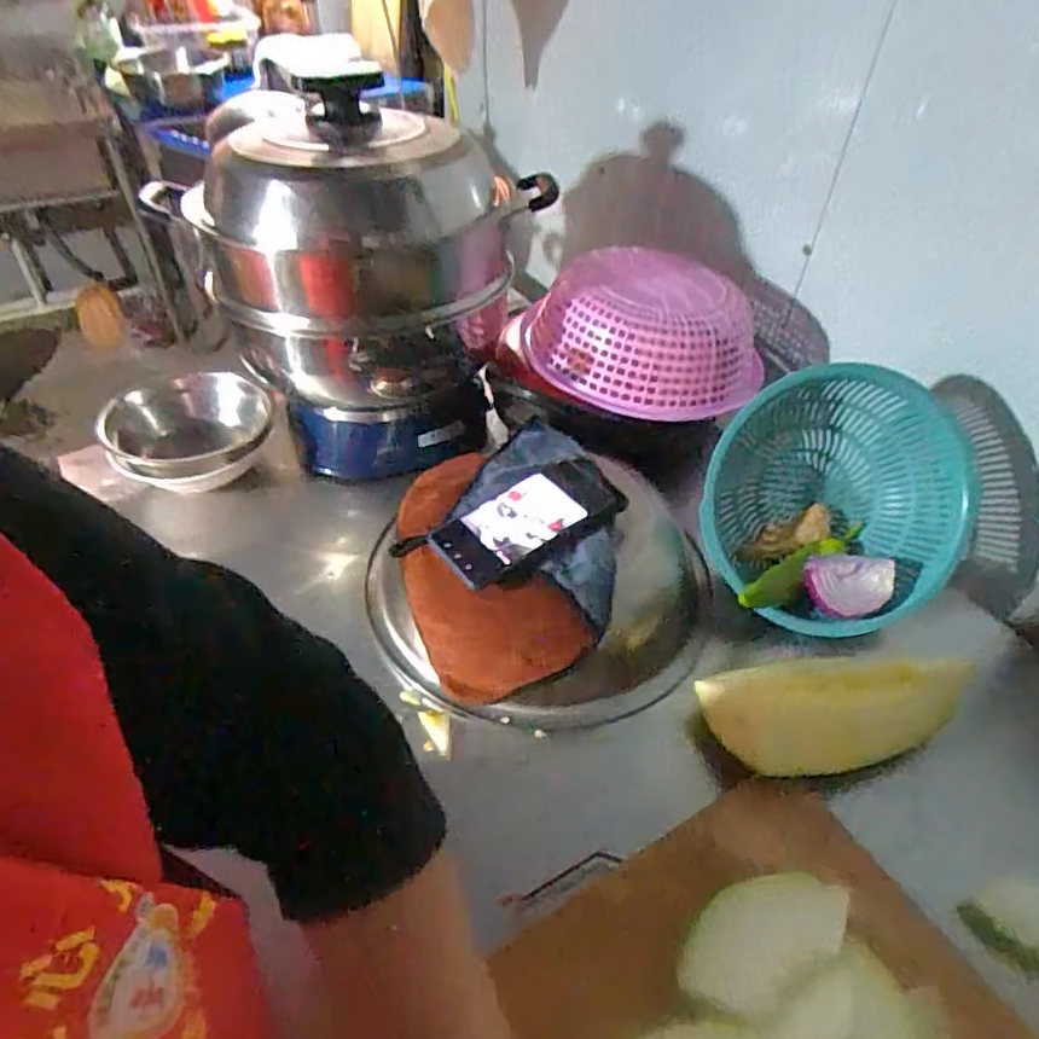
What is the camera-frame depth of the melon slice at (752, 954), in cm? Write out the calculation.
Edge pixels: (692, 999), (825, 882)
Actual size parallel to the image plane ≈ 12.1 cm
Apparent size = √((825 - 692)² + (999 - 882)²) = 177 px
Focal length ≈ 680 px
Depth = focal length · actual size / apparent size = 680 · 12.1 / 177 = 46.5 cm
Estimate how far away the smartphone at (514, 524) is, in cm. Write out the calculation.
Edge pixels: (448, 566), (603, 475)
Actual size parallel to the image plane ≈ 17.4 cm
Apparent size = √((603 - 448)² + (566 - 475)²) = 180 px
Depth = focal length · actual size / apparent size = 680 · 17.4 / 180 = 65.7 cm
